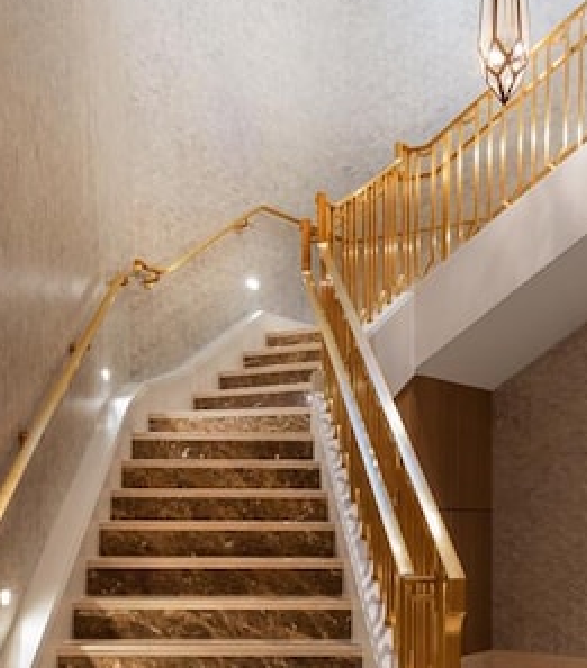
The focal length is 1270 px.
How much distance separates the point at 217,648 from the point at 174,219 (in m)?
3.85

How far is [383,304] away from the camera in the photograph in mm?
8024

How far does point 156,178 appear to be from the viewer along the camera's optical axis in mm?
8068

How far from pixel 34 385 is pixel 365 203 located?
3.34m

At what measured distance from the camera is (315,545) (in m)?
5.81

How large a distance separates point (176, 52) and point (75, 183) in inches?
98.8

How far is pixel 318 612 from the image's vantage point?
17.2 ft

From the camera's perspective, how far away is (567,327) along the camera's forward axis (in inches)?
315

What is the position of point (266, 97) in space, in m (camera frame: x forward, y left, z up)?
(9.42, 0.20, 1.77)

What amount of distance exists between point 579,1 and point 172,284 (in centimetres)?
398

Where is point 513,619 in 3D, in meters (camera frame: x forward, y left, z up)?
(8.27, -1.40, -1.82)

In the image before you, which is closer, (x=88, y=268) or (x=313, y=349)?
(x=88, y=268)

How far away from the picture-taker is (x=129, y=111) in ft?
25.2

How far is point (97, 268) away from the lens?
262 inches

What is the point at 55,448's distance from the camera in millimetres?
5715

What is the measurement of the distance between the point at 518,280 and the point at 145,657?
10.5 ft

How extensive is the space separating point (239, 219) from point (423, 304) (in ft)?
5.43

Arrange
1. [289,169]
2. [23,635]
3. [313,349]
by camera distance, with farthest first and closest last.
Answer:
1. [289,169]
2. [313,349]
3. [23,635]

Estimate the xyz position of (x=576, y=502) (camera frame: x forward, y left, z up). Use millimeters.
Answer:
(8088, -1769, -1048)

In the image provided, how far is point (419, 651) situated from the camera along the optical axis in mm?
4322

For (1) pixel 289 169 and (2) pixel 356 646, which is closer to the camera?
(2) pixel 356 646

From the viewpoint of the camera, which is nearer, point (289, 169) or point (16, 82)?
point (16, 82)

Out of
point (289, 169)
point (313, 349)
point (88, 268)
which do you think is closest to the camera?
point (88, 268)
